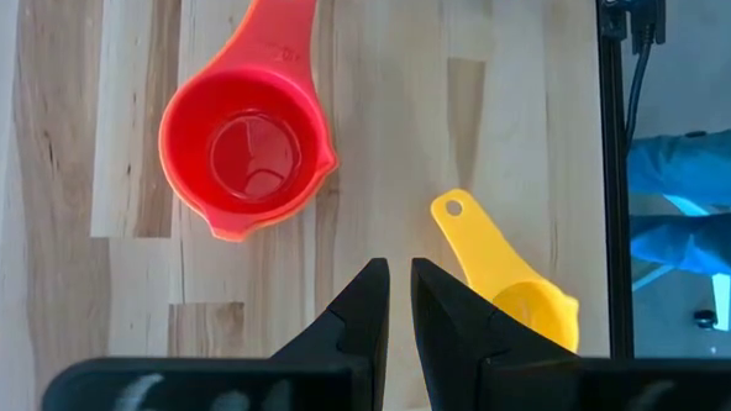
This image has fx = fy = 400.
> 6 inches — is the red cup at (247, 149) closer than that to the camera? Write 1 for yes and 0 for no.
0
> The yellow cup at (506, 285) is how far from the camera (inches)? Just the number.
9.6
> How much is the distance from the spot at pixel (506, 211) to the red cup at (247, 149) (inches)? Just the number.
7.4
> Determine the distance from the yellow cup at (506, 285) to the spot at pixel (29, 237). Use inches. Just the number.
11.1
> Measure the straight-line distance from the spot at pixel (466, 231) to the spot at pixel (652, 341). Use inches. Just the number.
53.8
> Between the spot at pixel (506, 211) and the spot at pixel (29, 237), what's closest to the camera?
spot at pixel (29, 237)
